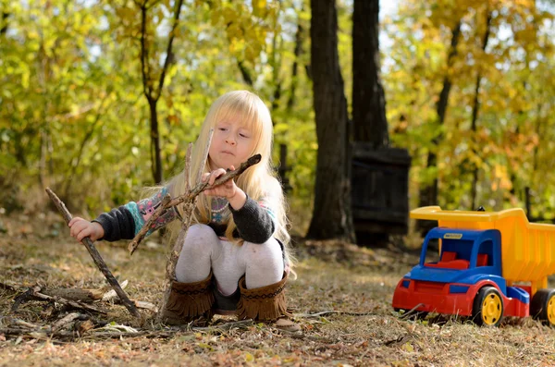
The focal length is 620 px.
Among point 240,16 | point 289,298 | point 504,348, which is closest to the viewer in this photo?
point 504,348

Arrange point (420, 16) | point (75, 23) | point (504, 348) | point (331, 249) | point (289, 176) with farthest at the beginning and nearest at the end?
point (420, 16), point (289, 176), point (75, 23), point (331, 249), point (504, 348)

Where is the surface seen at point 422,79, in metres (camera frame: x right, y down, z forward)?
(3.29, -2.35, 14.12)

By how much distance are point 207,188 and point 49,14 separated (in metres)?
8.66

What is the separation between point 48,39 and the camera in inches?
339

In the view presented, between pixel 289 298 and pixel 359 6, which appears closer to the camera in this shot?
pixel 289 298

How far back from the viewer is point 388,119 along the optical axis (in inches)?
571

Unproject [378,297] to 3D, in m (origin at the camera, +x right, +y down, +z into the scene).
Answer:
(0.69, 0.78, 4.26)

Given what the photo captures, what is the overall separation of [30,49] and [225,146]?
21.7 ft

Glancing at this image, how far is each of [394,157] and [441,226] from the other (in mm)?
5011

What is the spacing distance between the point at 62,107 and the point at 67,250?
352 centimetres

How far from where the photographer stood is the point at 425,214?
3.44m

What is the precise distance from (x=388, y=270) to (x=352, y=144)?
2402 millimetres

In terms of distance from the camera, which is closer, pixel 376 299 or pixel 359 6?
pixel 376 299

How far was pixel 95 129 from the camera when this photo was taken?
802 cm

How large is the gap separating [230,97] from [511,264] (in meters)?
1.84

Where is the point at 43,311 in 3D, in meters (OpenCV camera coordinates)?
(-1.02, 0.56, 2.71)

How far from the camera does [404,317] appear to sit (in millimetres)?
3266

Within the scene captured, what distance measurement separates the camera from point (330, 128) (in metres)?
7.52

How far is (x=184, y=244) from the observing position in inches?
104

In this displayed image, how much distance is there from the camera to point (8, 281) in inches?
132

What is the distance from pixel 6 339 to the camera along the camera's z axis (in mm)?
2221

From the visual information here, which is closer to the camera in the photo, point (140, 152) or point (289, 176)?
point (140, 152)
